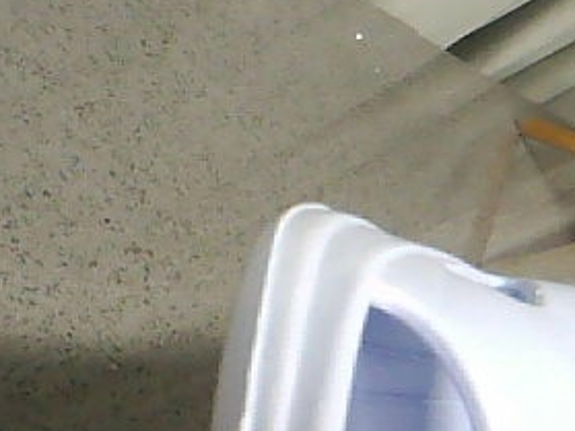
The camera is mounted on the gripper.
[INFO] point column 227, row 240 camera depth: 19 inches
[INFO] shallower of point column 402, row 281 and point column 365, row 108: point column 402, row 281
[INFO] point column 180, row 64 depth: 20 inches
